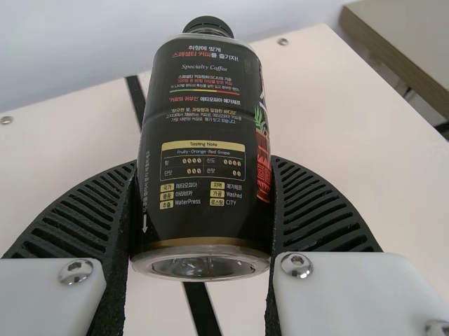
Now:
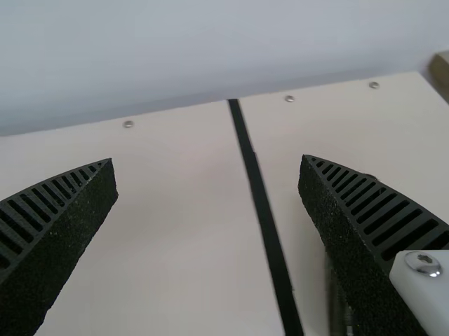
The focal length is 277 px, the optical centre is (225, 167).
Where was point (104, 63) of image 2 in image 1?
out of view
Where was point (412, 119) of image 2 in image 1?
[323, 71]
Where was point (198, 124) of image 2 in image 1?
[91, 108]
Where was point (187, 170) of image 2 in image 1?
[78, 162]
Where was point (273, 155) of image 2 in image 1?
hidden
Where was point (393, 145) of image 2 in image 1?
[305, 100]
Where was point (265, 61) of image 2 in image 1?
[164, 29]
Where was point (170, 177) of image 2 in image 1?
[57, 174]
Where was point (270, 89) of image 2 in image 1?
hidden
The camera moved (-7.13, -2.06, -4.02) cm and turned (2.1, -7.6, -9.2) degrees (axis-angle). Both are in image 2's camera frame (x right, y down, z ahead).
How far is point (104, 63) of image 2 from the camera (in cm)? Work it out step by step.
In image 1: out of view, so can't triangulate
Depth by eye ≈ 41.3 cm
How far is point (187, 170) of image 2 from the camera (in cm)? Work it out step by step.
In image 1: (78, 162)
Lens distortion: small
Without the rotation = (78, 162) rotated by (-2.1, 7.6, 9.2) degrees = (124, 153)
Parallax in x = 124 - 187 = -63 px
Pixels from centre = 124 - 225 = -101 px
Depth = (focal length * move right - pixels from centre * move ahead) / parallax = (277 * (-7.13) - (-101) * (-4.02)) / (-63) = (-1975.01 - 406.02) / (-63) = -2381.03 / (-63) = 37.8 cm
